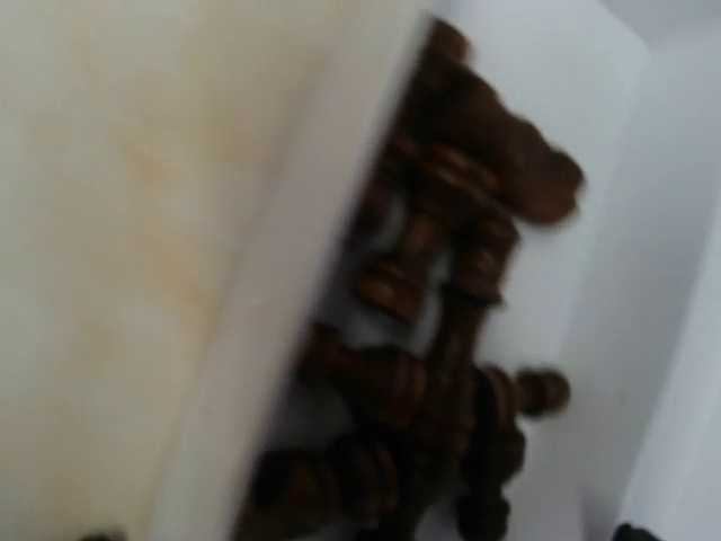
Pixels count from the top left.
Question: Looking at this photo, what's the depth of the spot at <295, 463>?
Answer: 3.9 inches

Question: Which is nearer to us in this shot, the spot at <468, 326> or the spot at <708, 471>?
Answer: the spot at <468, 326>

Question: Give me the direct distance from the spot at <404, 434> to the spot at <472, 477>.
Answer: 0.9 inches

